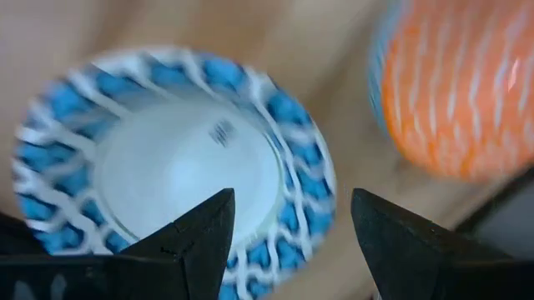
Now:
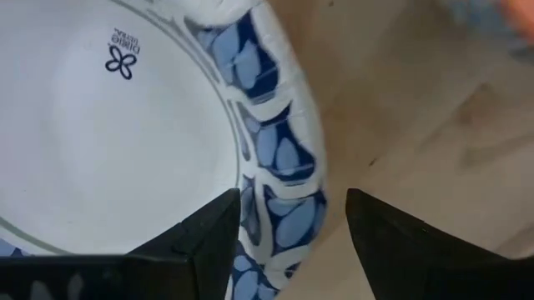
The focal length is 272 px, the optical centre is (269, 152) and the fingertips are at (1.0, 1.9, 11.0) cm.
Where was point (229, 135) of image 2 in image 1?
[275, 172]
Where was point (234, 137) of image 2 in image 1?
[279, 174]
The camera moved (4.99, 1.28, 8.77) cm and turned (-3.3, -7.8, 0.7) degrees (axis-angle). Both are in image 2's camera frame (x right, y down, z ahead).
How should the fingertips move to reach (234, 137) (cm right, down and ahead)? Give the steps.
In image 1: (279, 174)
Lens distortion: small
Corrected for the turn = (279, 174) rotated by (3.3, 7.8, -0.7) degrees = (317, 158)
Shift in x = 317 - 234 = 83 px
Pixels from centre = 317 - 269 = 48 px
Depth = (focal length · move right - pixels from centre · move ahead) / shift = (272 · 4.99 - 48 · 8.77) / 83 = (1357.28 - 420.96) / 83 = 936.32 / 83 = 11.3 cm
Right of the camera = (x - centre x) · depth / focal length = (234 - 269) · 11.3 / 272 = -1.5 cm
Down from the camera = (y - centre y) · depth / focal length = (137 - 152) · 11.3 / 272 = -0.6 cm
From the fingertips = (right, down, depth) - fingertips = (-1.5, -0.6, 11.3) - (1.0, 1.9, 11.0) = (-2.5, -2.5, 0.3) cm
Is that point where the fingertips would close? no
